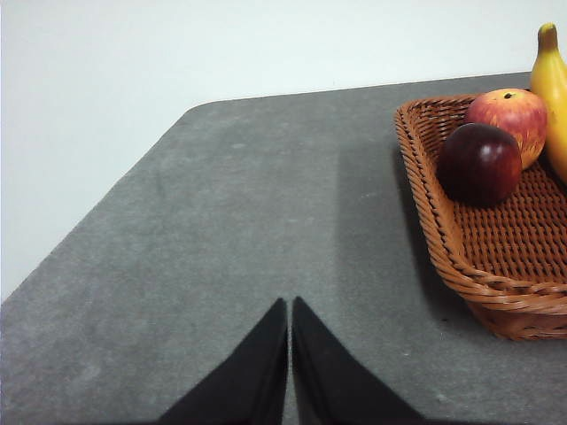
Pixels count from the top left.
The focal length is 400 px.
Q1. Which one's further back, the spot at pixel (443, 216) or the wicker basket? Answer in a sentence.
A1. Of the spot at pixel (443, 216) and the wicker basket, the more remote from the camera is the spot at pixel (443, 216).

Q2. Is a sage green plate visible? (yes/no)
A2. No

